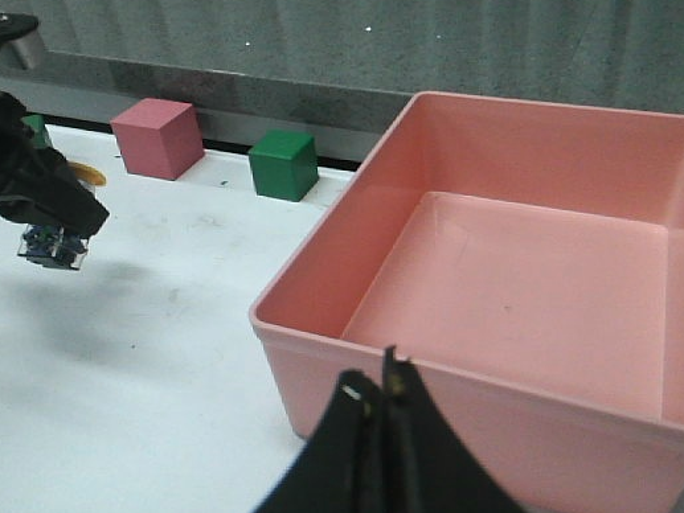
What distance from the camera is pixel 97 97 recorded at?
76.3cm

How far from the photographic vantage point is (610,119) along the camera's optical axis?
20.49 inches

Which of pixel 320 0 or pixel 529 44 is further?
pixel 320 0

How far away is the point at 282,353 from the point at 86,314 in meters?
0.241

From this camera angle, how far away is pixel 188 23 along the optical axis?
784 mm

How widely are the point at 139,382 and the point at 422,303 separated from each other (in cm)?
21.4

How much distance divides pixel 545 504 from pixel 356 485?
322mm

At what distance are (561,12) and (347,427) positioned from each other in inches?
29.44

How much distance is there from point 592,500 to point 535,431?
57 mm

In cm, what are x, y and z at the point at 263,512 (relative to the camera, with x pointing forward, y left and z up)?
(7.3, 0.9, -2.8)

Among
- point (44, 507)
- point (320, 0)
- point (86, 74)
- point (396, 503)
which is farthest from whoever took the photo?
point (320, 0)

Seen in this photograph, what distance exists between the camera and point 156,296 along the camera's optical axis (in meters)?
0.545

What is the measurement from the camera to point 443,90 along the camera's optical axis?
1.952 ft

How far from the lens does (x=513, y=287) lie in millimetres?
509

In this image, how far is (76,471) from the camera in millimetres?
418

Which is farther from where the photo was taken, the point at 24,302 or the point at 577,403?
the point at 24,302

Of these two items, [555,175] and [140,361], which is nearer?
[140,361]

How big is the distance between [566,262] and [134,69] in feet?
1.612

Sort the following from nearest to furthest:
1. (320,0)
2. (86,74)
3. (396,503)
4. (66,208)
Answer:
(396,503), (66,208), (86,74), (320,0)

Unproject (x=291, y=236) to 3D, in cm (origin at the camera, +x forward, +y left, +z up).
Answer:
(59.4, 4.6, 1.9)

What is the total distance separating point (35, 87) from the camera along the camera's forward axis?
0.797 m

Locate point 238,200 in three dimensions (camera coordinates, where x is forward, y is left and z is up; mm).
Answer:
(649, 102, 56)

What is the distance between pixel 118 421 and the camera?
0.446 metres
